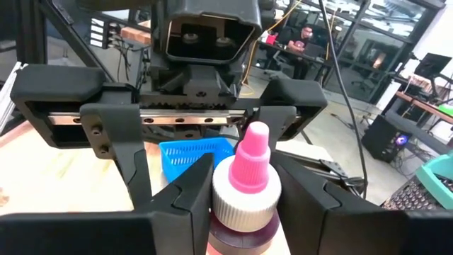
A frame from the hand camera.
Input: the pink nozzle how wide
Output: about 1.2 cm
Input: Roughly how long would you say the pink nozzle is?
Output: about 2.5 cm
